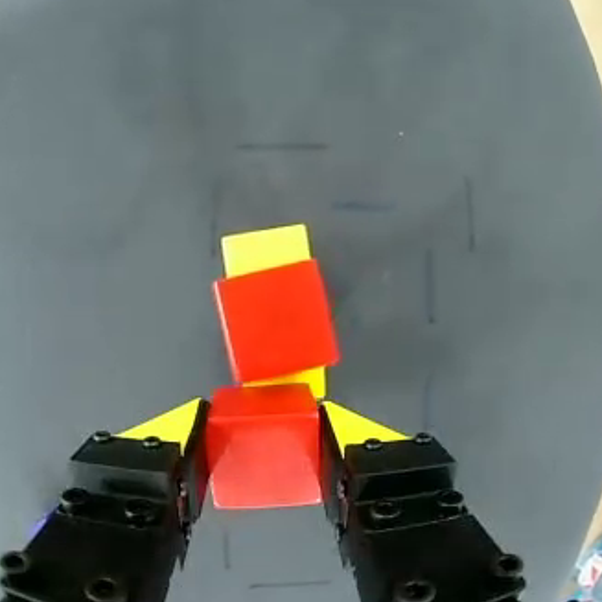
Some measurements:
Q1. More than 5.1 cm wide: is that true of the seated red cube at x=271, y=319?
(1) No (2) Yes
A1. 1

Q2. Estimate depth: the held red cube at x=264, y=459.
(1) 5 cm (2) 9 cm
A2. 2

